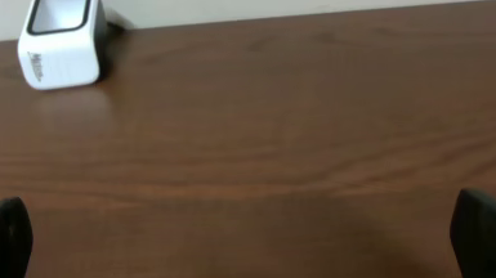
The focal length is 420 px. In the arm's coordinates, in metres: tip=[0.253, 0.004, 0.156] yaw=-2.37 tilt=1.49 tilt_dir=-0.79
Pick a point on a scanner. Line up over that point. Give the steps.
Scanner: at (62, 37)
Spot straight below the gripper: below the image
Gap right in the image ≈ -0.201 m
Gap up in the image ≈ 0.357 m
Image right, in the arm's axes = (cos(yaw), sin(yaw)) = (cos(-2.37), sin(-2.37)) = (-0.717, -0.697)
Image up, in the arm's axes = (-sin(yaw), cos(yaw)) = (0.697, -0.717)
Move = gap right × image right + gap up × image up = -0.201 × (-0.717, -0.697) + 0.357 × (0.697, -0.717) = (0.393, -0.116) m
Target = tip + move = (0.253, 0.004) + (0.393, -0.116) = (0.646, -0.112) m
Length of the move = √(0.393² + (-0.116)²) = 0.410 m
Lined up already (within 0.02 m)? 0.410 ≥ 0.02, so no
